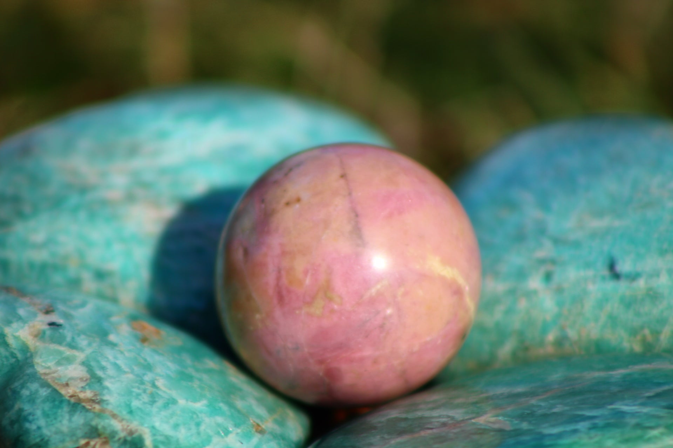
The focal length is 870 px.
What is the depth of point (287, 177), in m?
0.136
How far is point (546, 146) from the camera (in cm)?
17.6
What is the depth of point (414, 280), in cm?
12.9
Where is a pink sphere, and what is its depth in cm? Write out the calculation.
Pixel: (348, 274)
Edges: (239, 353), (455, 198)
Size in the image = sqrt((455 - 239)**2 + (353 - 198)**2) = 266 px
True size ~ 4.0 cm
Depth = focal length * true size / size in the image = 870 * 4.0 / 266 = 13.1 cm
